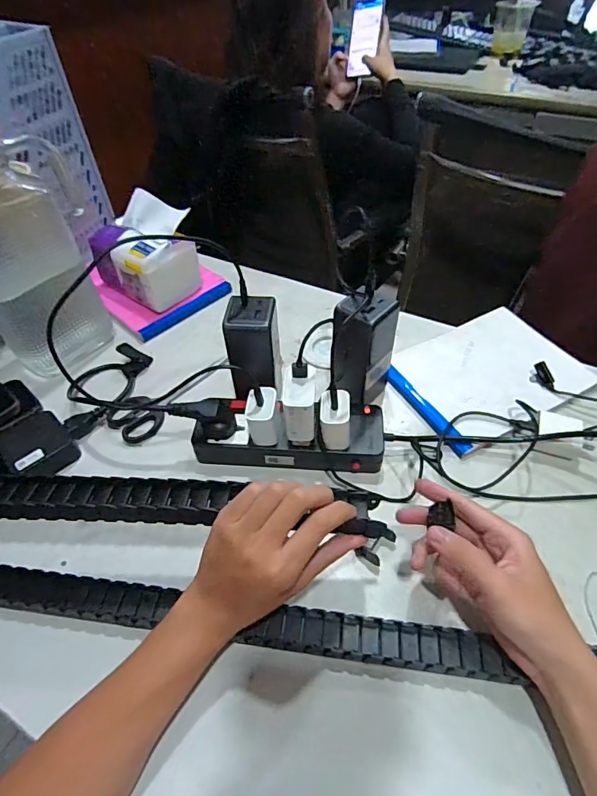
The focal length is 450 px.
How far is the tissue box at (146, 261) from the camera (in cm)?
62.6
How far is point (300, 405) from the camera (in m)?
0.395
